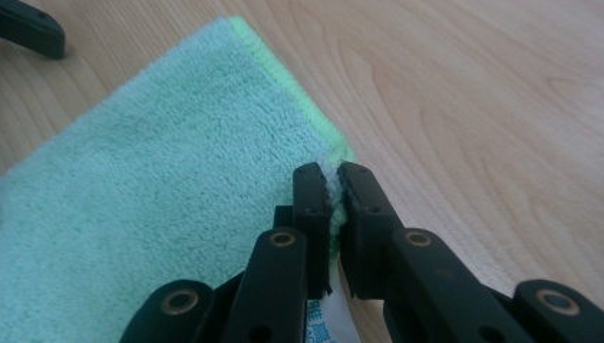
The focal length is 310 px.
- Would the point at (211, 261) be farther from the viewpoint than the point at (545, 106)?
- No
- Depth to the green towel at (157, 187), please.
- 0.11 m
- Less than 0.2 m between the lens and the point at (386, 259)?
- Yes
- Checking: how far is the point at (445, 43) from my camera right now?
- 0.15 m
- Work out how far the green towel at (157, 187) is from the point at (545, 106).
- 0.16 m
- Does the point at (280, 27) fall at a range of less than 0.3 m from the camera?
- Yes
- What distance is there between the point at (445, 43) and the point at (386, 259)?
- 0.12 m
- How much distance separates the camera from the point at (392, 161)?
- 0.13 m
